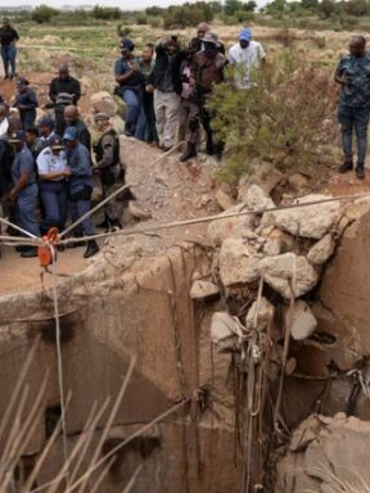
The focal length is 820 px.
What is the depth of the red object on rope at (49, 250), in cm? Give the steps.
Edges: (52, 227), (45, 269)
Real size ≈ 35.0 cm
Apparent size = √((52 − 45)² + (269 − 227)²) = 43 px
Depth = focal length × real size / apparent size = 820 × 35.0 / 43 = 667.4 cm
